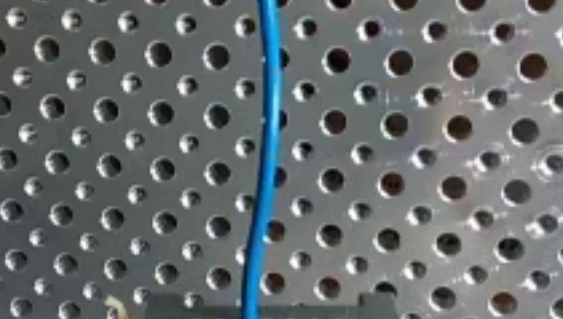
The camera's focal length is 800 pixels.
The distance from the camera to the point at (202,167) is 0.282 m.
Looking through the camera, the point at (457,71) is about 0.263 m away.
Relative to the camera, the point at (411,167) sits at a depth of 0.270 m.
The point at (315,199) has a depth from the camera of 0.278 m.
